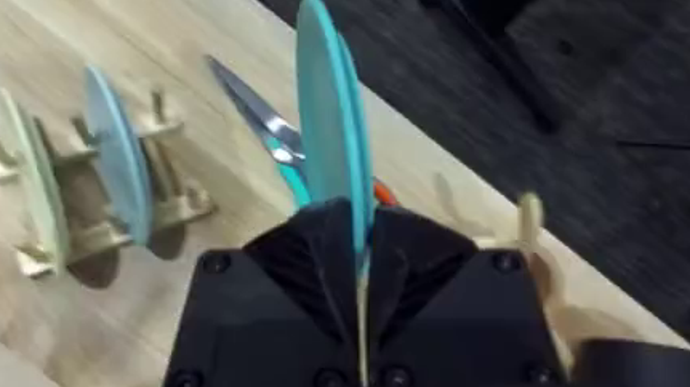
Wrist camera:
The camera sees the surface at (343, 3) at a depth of 1.5 m.
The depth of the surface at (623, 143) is 1.7 m.
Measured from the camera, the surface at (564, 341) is 0.5 m away.
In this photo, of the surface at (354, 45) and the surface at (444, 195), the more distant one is the surface at (354, 45).
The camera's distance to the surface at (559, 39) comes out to 1.7 m.
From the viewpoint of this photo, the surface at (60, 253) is 0.3 m away.
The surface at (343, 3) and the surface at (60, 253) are 1.3 m apart.
